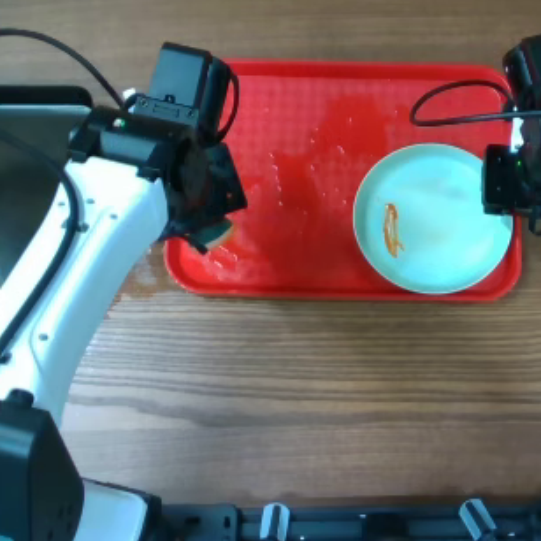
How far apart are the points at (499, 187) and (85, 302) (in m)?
0.46
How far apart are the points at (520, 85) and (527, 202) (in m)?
0.13
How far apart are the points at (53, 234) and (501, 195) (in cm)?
45.7
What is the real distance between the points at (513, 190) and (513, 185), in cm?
0.7
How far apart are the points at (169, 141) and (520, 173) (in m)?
0.37
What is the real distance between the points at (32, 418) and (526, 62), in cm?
51.8
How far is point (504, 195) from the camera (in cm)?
80.2
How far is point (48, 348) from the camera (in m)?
0.44
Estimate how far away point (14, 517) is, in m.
0.42
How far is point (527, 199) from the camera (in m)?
0.80
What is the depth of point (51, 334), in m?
0.45
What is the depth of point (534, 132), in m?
0.66
